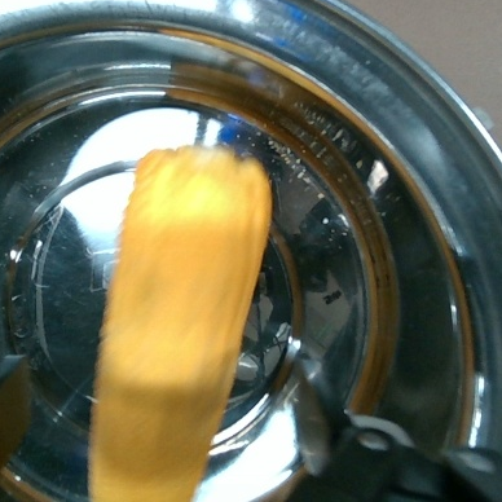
left-right and up-down from the gripper's centerline to the corn at x=177, y=322 (cm; use signs: + is right and up) ... (+0, +2)
